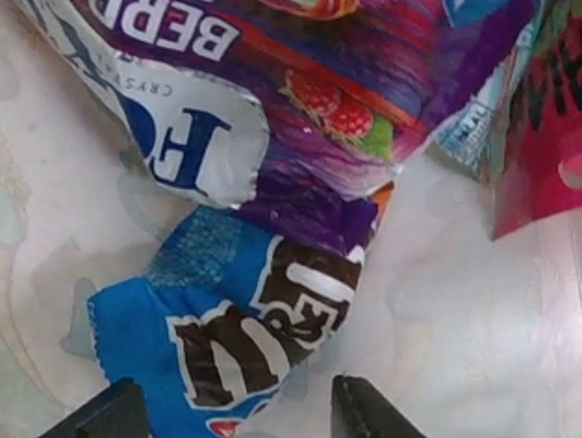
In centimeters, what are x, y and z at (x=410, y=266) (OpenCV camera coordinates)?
(3.3, 1.3, 20.2)

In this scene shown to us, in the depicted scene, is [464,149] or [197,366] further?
[464,149]

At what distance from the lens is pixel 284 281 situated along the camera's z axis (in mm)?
179

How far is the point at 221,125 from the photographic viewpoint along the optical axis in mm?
172

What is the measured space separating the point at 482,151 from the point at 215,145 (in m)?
0.073

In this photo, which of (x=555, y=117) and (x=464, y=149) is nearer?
(x=555, y=117)

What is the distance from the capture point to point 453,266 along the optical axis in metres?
0.200

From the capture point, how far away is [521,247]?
197mm

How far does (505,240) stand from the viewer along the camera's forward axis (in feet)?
0.647

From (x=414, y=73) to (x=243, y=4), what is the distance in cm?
3.8

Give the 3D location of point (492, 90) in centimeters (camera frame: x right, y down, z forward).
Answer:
(4.9, -3.1, 18.2)

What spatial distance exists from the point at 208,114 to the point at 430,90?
1.98 inches

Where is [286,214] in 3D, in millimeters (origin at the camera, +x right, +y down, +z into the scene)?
(-1, -1, 177)

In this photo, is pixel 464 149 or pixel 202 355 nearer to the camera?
pixel 202 355

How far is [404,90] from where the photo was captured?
0.517 ft

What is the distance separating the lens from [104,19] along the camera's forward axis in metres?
0.161

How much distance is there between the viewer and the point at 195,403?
16.6 centimetres

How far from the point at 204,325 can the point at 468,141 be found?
8.4 cm

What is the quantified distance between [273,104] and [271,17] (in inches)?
0.79

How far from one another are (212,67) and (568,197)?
0.083m

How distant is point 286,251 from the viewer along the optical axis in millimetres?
180
